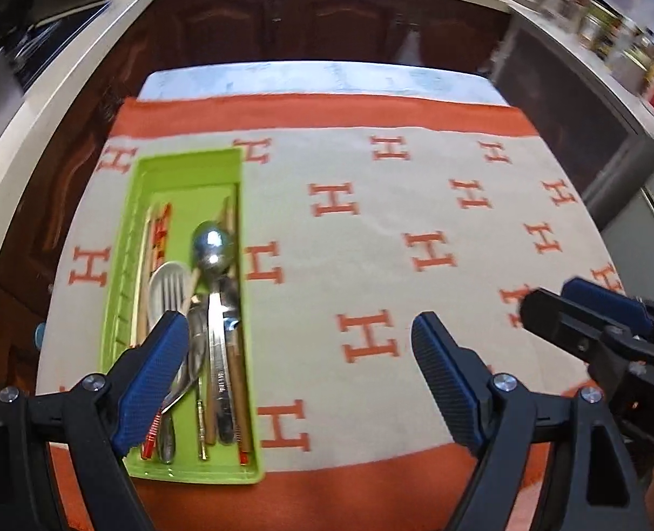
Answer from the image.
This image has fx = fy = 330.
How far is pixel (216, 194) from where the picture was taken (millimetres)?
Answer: It's roughly 333mm from the lens.
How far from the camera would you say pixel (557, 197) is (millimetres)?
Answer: Estimated at 396mm.
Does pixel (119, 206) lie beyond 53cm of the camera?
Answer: Nope
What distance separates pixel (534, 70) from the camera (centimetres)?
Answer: Roughly 72.3cm.
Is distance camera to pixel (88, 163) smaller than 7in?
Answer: Nope
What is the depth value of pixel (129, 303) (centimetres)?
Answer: Maybe 25.4cm.
